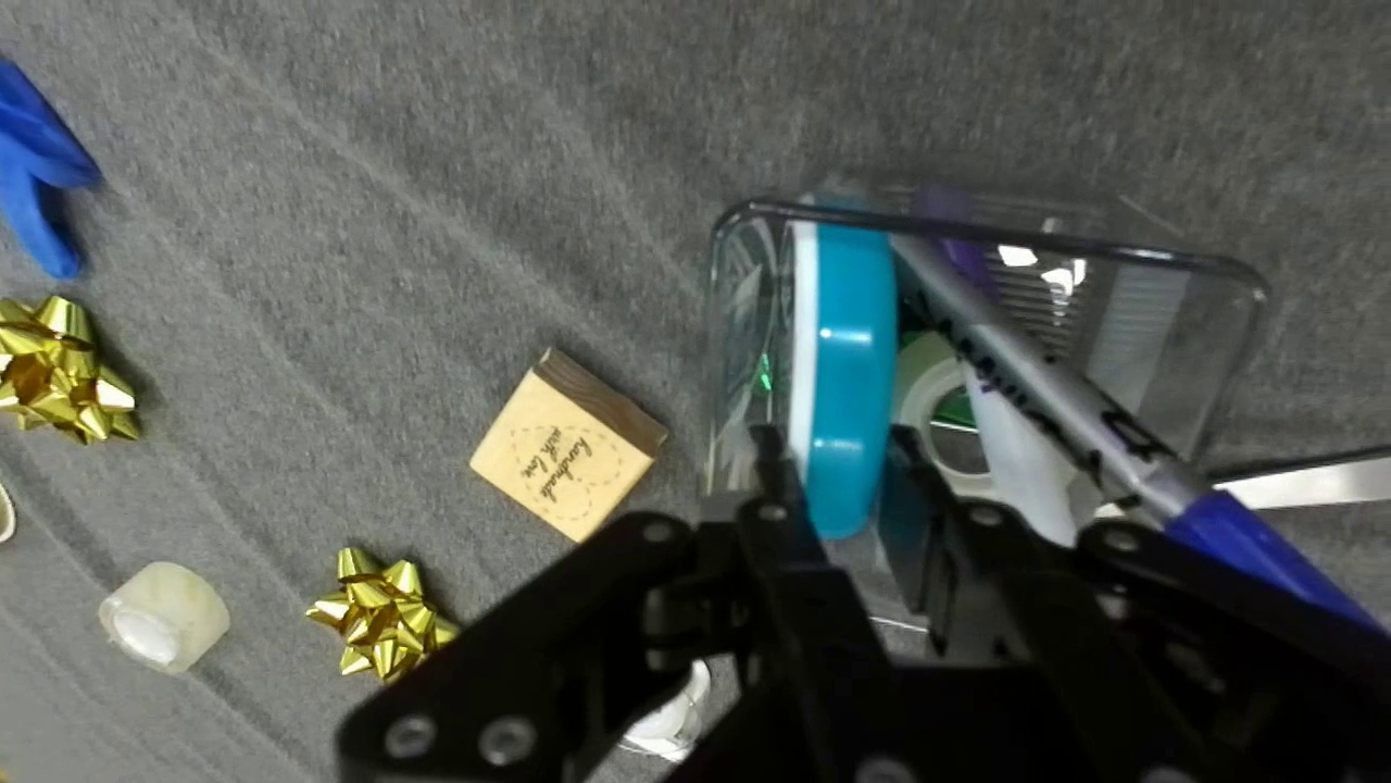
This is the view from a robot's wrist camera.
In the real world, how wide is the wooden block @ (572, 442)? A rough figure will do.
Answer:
5 centimeters
